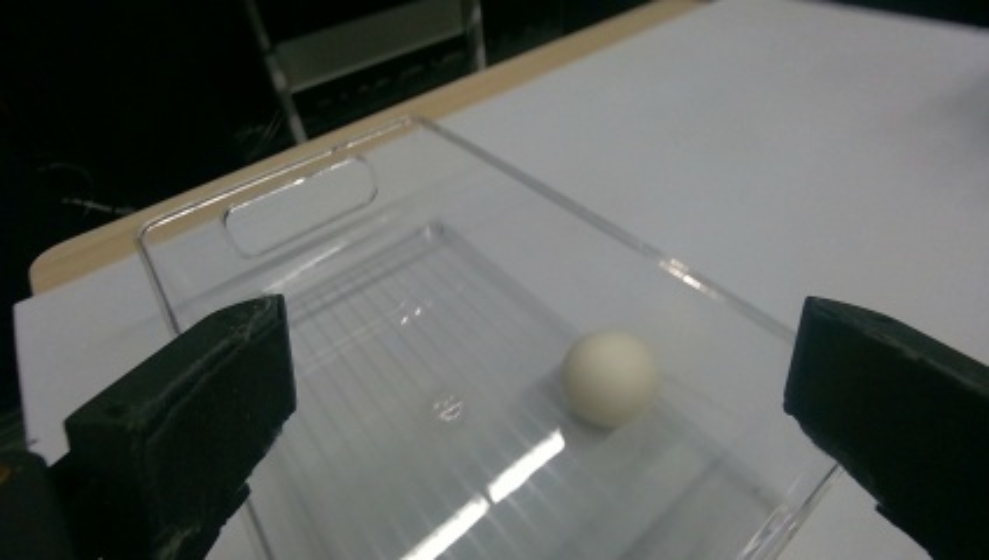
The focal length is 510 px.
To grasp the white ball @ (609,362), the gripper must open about 39 mm.
